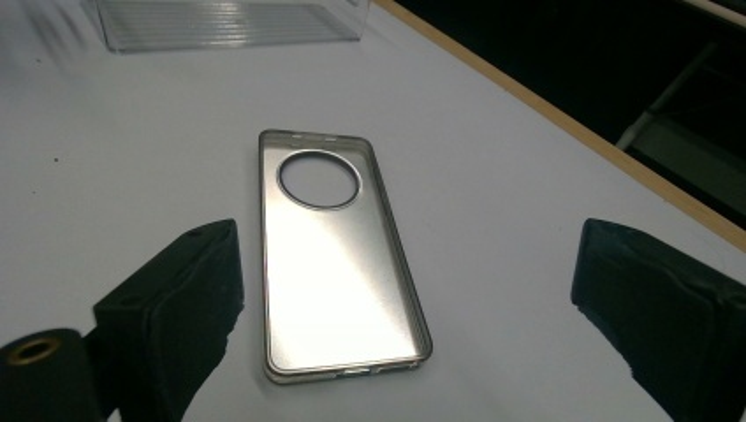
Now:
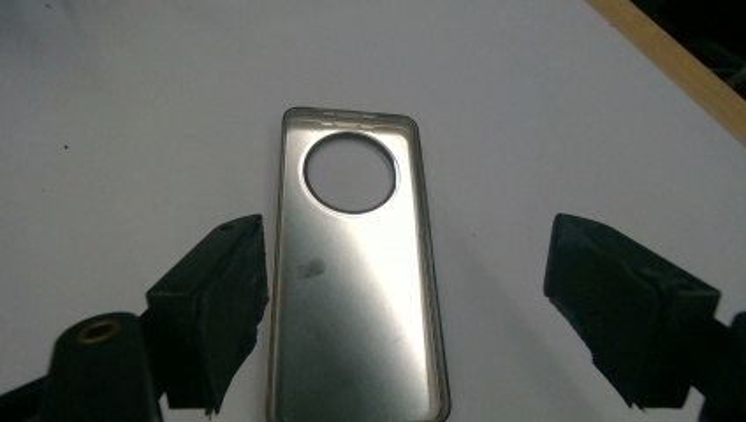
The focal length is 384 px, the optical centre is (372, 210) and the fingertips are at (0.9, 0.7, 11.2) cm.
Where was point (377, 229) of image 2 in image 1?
[347, 220]
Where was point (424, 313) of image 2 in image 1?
[398, 279]
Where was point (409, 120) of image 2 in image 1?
[364, 141]
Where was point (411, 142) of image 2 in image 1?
[367, 159]
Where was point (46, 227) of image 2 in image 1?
[35, 222]
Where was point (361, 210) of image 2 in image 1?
[332, 205]
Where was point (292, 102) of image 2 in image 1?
[265, 128]
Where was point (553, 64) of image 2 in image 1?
[469, 112]
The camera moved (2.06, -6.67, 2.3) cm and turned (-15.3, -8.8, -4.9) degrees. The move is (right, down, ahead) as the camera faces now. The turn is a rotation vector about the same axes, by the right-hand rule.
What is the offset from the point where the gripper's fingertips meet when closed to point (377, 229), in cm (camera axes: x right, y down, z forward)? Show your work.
Same point in image 1: (347, 220)
Lens distortion: small
With the camera's turn undone = (347, 220) rotated by (15.3, 8.8, 4.9) degrees = (410, 116)
Shift in y = 116 − 229 = -113 px
Pixels from centre = 116 − 210 = -94 px
Depth = (focal length × move down − pixels from centre × move ahead) / shift = (384 × (-6.67) − (-94) × 2.3) / (-113) = (-2561.28 − (-216.2)) / (-113) = -2345.08 / (-113) = 20.8 cm
Right of the camera = (x − centre x) × depth / focal length = (377 − 372) × 20.8 / 384 = 0.3 cm
Down from the camera = (y − centre y) × depth / focal length = (229 − 210) × 20.8 / 384 = 1.0 cm
From the fingertips = (right, down, depth) − fingertips = (0.3, 1.0, 20.8) − (0.9, 0.7, 11.2) = (-0.6, 0.3, 9.6) cm
If I closed now, would that point be between the fingertips? no
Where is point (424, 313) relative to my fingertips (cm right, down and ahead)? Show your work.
Same point in image 1: (398, 279)
Lens distortion: small
With the camera's turn undone = (398, 279) rotated by (15.3, 8.8, 4.9) degrees = (456, 180)
Shift in y = 180 − 313 = -133 px
Pixels from centre = 180 − 210 = -30 px
Depth = (focal length × move down − pixels from centre × move ahead) / shift = (384 × (-6.67) − (-30) × 2.3) / (-133) = (-2561.28 − (-69)) / (-133) = -2492.28 / (-133) = 18.7 cm
Right of the camera = (x − centre x) × depth / focal length = (424 − 372) × 18.7 / 384 = 2.5 cm
Down from the camera = (y − centre y) × depth / focal length = (313 − 210) × 18.7 / 384 = 5.0 cm
From the fingertips = (right, down, depth) − fingertips = (2.5, 5.0, 18.7) − (0.9, 0.7, 11.2) = (1.6, 4.3, 7.5) cm
If I closed now, would that point be between the fingertips? no
